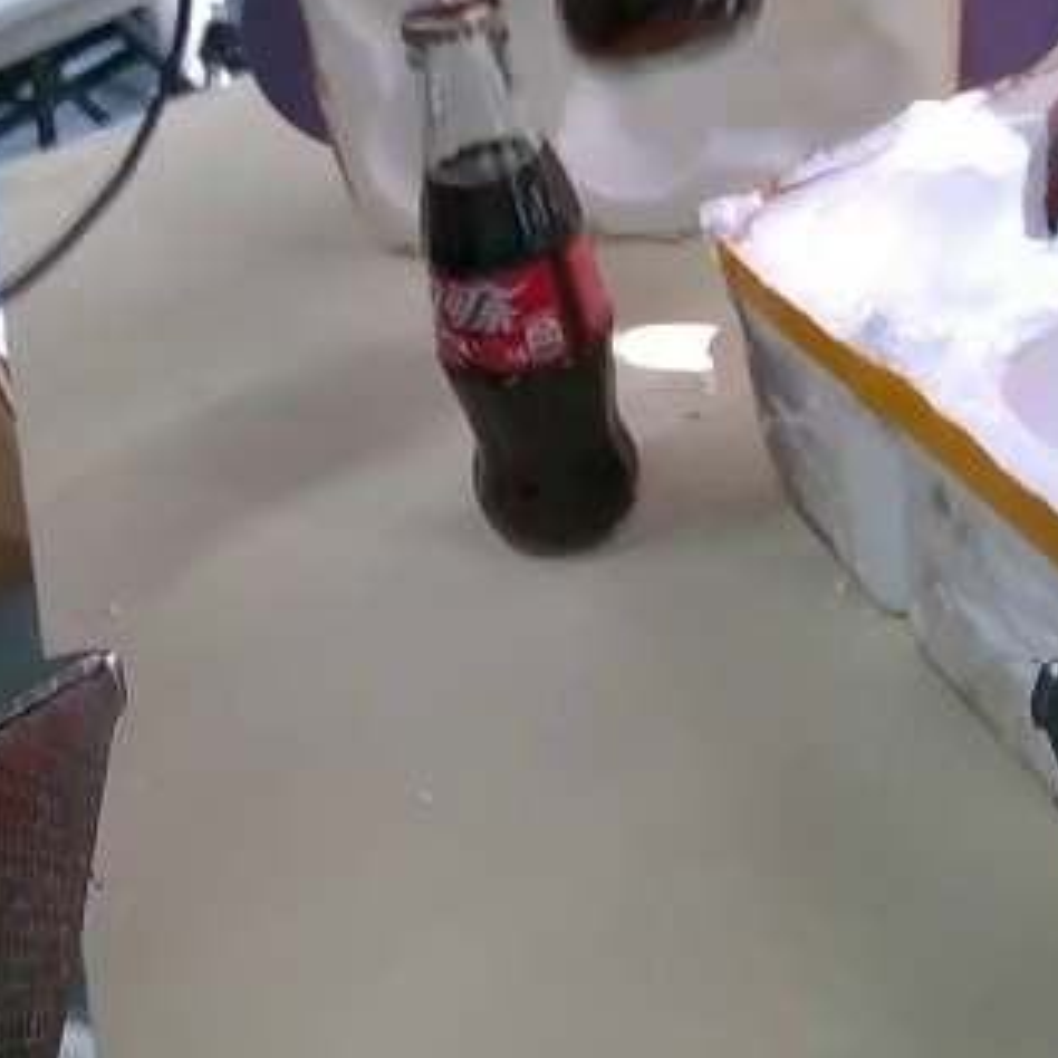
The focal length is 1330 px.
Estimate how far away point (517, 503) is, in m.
0.430
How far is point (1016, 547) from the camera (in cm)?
29.2
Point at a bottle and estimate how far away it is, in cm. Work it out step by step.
Location: (513, 266)
Opposite edges: (434, 285), (593, 258)
Size in the image = √((593 - 434)² + (285 - 258)²) = 161 px
True size ≈ 4.9 cm
Depth = focal length · true size / size in the image = 1330 · 4.9 / 161 = 40.5 cm
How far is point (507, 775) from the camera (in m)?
0.392
